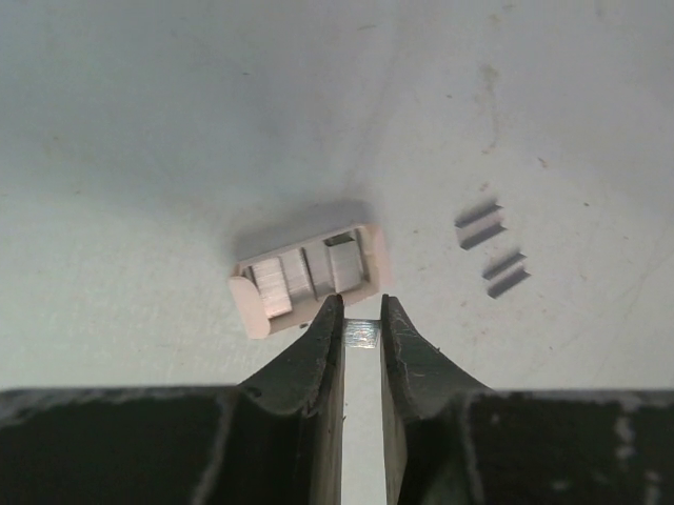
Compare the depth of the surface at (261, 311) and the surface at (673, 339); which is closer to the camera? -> The surface at (261, 311)
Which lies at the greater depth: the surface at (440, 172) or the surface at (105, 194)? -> The surface at (440, 172)
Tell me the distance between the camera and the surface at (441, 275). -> Approximately 0.227 metres
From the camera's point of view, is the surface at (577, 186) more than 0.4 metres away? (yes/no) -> No
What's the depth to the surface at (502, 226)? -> Approximately 0.231 metres
